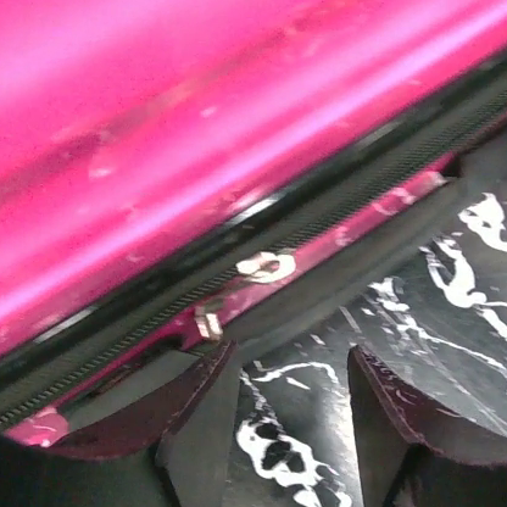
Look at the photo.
Which way does the black zip track travel if it's shoved outward, away from the photo's middle, right or left?
left
If the black zip track were turned to face away from the luggage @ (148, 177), which way would it face in the image, right or left?
left
If every pixel's x were replaced by width minus x, which side would the luggage land on, left or right?
right
